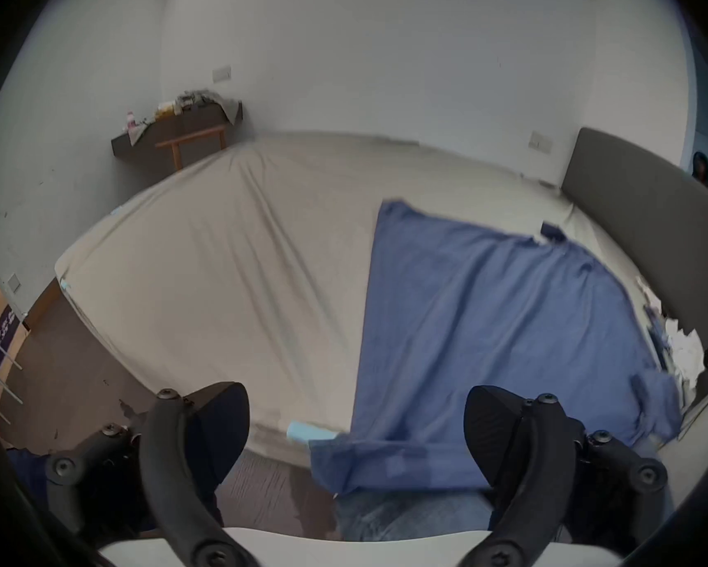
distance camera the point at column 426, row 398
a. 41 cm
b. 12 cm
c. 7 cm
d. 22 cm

d.

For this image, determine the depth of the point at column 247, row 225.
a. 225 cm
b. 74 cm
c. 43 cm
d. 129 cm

c.

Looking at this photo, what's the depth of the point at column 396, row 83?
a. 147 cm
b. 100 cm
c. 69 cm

b.

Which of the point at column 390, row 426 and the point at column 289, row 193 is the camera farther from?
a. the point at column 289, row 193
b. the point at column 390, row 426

a.

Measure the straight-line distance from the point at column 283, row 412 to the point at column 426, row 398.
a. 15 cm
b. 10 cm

a.

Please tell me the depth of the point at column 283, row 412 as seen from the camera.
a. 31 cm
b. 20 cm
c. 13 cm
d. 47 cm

b.

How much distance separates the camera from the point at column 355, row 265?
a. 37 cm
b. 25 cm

a.

